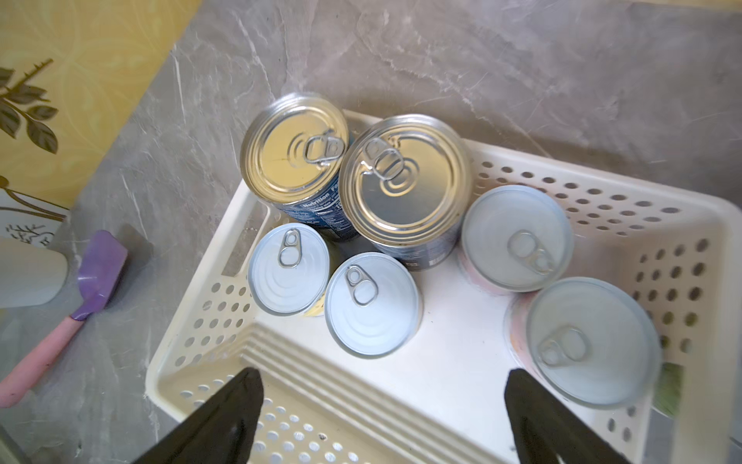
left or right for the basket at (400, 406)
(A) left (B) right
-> B
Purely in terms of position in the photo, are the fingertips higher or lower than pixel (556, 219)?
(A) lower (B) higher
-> A
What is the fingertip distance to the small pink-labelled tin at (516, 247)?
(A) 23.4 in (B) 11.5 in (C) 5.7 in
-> C
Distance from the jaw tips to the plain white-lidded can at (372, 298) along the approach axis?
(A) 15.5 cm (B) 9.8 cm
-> B
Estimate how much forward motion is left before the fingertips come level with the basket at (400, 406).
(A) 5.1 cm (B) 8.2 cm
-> B
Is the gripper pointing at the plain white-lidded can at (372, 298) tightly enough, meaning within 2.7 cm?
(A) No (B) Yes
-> A
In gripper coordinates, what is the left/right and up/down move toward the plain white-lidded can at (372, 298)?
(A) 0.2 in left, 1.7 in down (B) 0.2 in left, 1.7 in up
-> A
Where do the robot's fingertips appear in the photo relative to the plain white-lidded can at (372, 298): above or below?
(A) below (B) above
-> A
